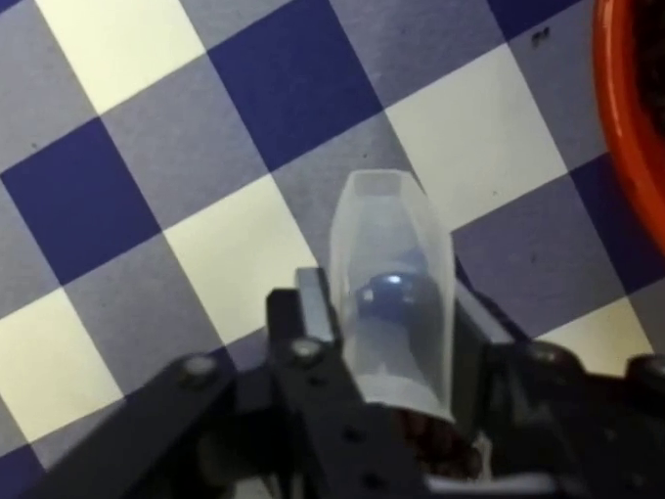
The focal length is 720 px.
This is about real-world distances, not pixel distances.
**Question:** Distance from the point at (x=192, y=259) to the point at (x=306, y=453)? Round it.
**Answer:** 0.14 metres

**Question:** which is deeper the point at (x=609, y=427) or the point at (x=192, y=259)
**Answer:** the point at (x=192, y=259)

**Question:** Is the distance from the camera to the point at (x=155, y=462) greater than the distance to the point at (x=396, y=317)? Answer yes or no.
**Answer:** no

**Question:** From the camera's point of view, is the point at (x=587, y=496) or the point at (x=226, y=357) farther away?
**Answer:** the point at (x=226, y=357)

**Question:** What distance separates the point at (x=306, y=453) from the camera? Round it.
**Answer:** 0.10 metres

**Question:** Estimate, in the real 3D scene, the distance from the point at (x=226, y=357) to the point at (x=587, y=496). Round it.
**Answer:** 0.16 metres

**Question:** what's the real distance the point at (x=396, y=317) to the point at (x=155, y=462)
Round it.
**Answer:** 0.07 metres

